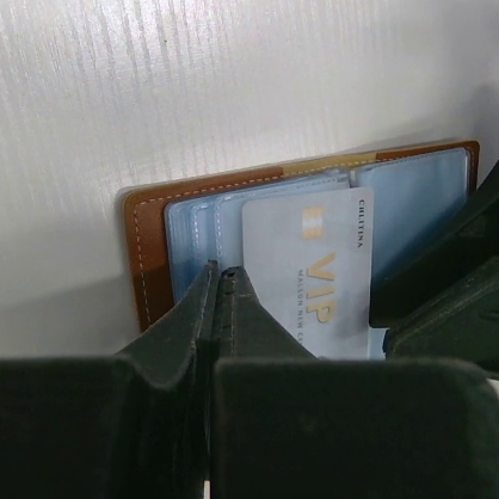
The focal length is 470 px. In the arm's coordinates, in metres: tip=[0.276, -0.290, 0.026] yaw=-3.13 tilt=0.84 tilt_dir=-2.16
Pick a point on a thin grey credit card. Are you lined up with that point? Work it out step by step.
Thin grey credit card: at (307, 241)
Going straight down, the gripper lands at: (209, 266)
Error right in the picture ≈ 0.031 m
Error up in the picture ≈ 0.007 m
Picture right, in the arm's axes = (cos(yaw), sin(yaw)) = (cos(-3.13), sin(-3.13)) = (-1.000, -0.012)
Picture up, in the arm's axes = (-sin(yaw), cos(yaw)) = (0.012, -1.000)
Move = error right × picture right + error up × picture up = 0.031 × (-1.000, -0.012) + 0.007 × (0.012, -1.000) = (-0.031, -0.007) m
Goal = tip + move = (0.276, -0.290) + (-0.031, -0.007) = (0.245, -0.297) m
Length of the move = √((-0.031)² + (-0.007)²) = 0.032 m
Lined up (within 0.02 m)? 0.032 ≥ 0.02, so no
